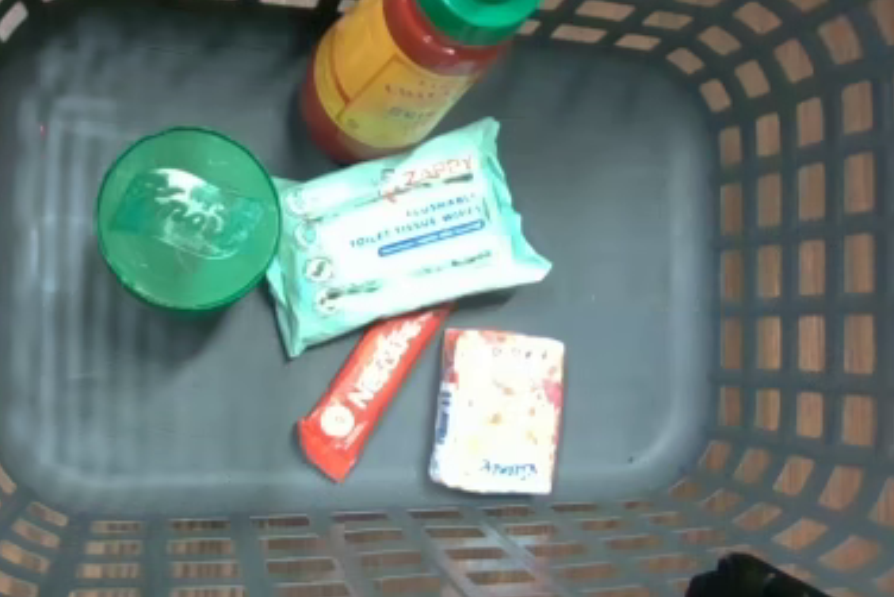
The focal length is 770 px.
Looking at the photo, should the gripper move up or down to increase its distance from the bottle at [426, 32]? down
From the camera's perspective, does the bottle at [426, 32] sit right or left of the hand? right
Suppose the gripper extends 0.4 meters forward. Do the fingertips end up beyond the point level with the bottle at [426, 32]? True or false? True
